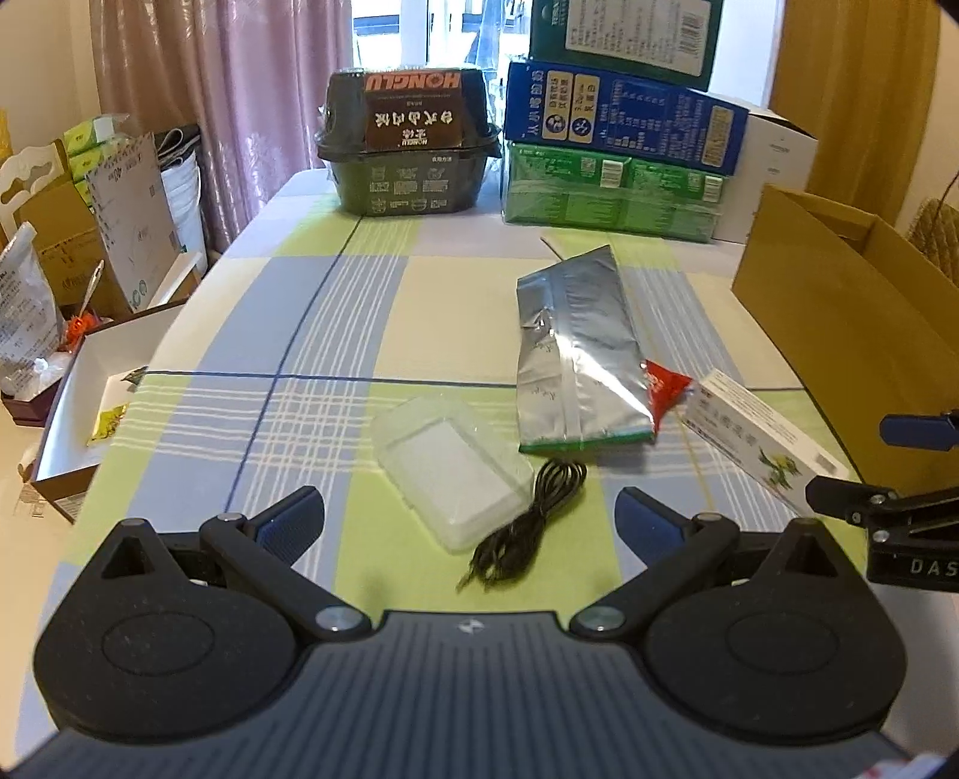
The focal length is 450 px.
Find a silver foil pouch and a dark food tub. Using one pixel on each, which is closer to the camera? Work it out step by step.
Silver foil pouch: pixel (581, 374), depth ≈ 26.3 cm
Dark food tub: pixel (407, 141), depth ≈ 41.1 cm
Compare the depths: 26.3 < 41.1
Closer: silver foil pouch
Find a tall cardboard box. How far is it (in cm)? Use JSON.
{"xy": [857, 350], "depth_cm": 24.8}
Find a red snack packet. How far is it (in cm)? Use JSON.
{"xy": [667, 385], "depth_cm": 28.7}
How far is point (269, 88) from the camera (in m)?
1.101
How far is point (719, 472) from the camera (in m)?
0.258
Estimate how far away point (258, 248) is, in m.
0.432
